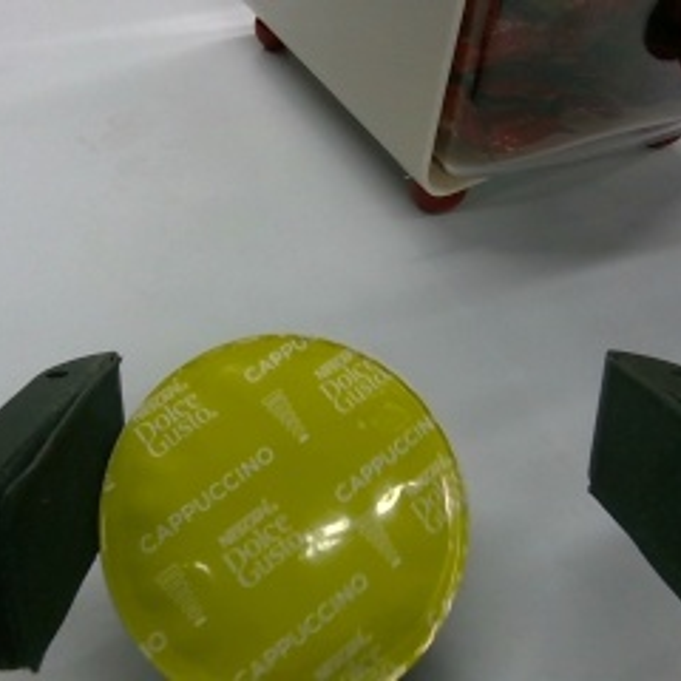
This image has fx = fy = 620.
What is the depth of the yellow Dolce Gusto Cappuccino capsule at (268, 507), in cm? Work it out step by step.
Actual size ≈ 5.1 cm
Opposite edges: (103, 507), (463, 507)
Size in the image = 463 - 103 = 360 px
Depth = focal length * actual size / size in the image = 620 * 5.1 / 360 = 8.8 cm
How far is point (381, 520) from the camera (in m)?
0.090
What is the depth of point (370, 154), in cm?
21.2
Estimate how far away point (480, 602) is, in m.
0.115
